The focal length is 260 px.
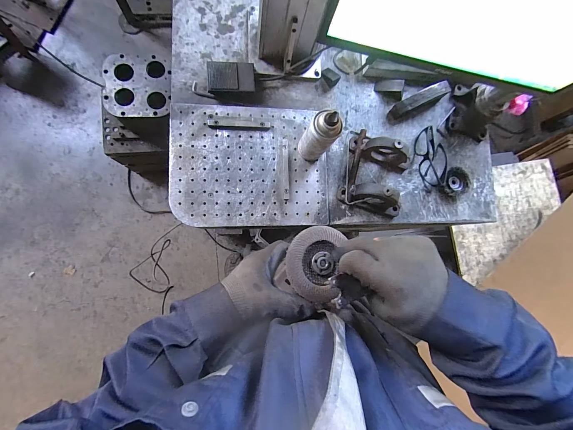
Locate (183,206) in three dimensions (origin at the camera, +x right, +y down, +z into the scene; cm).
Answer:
(-21.8, -1.7, 55.8)

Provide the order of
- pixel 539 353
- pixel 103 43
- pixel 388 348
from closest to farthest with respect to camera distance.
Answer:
pixel 539 353 → pixel 388 348 → pixel 103 43

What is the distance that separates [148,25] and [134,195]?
0.956 m

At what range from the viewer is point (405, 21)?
23.77 inches

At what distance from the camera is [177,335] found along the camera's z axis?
29.2cm

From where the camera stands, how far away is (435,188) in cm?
66.8

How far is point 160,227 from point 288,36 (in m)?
1.077

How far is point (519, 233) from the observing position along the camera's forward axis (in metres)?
1.053

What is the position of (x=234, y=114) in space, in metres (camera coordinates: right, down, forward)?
(-0.119, -0.228, 0.600)

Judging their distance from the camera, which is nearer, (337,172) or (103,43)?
(337,172)

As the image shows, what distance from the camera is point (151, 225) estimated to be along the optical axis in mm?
1304

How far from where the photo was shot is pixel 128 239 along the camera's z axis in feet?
4.246

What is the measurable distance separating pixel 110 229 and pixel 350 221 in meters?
1.208

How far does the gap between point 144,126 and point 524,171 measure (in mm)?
1567

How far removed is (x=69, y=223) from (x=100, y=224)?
0.462 ft

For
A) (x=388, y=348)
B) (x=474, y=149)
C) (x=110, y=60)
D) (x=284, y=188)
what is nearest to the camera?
(x=388, y=348)

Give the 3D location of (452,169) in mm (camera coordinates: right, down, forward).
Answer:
(422, -116, 671)

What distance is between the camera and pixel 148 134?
1.019 m

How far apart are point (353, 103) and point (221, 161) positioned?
361 mm

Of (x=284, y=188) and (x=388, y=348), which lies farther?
(x=284, y=188)

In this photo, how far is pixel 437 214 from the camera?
0.665 meters

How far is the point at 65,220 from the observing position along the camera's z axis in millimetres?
1273

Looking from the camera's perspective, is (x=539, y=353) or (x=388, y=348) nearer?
(x=539, y=353)
